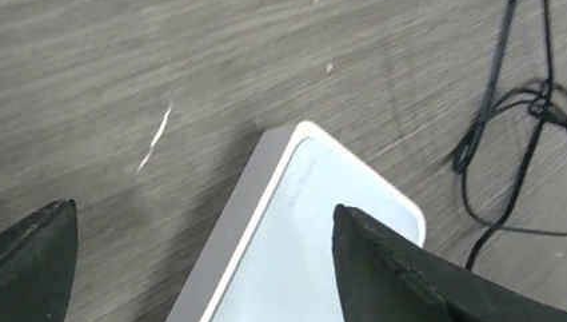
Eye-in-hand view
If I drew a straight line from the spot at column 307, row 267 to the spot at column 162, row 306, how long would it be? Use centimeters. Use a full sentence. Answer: The distance of the spot at column 307, row 267 from the spot at column 162, row 306 is about 4.9 centimetres.
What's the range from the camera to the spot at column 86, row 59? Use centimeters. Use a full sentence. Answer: The spot at column 86, row 59 lies at roughly 16.9 centimetres from the camera.
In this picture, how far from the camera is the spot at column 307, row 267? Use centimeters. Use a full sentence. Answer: In this image, the depth of the spot at column 307, row 267 is roughly 19.0 centimetres.
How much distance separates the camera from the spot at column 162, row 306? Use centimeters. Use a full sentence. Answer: Seen from the camera, the spot at column 162, row 306 lies at a depth of 18.5 centimetres.
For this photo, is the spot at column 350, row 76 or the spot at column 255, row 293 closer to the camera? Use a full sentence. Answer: Looking at the spot at column 350, row 76 and the spot at column 255, row 293, the camera sits closer to the spot at column 255, row 293.
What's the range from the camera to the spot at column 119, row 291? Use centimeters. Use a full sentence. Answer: The spot at column 119, row 291 appears at a camera distance of 17.6 centimetres.
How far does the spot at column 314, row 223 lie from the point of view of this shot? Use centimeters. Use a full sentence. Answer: The spot at column 314, row 223 sits 19.3 centimetres from the camera.
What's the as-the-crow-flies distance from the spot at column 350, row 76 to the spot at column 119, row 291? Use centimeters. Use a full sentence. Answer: A straight line from the spot at column 350, row 76 to the spot at column 119, row 291 would be 12.7 centimetres long.
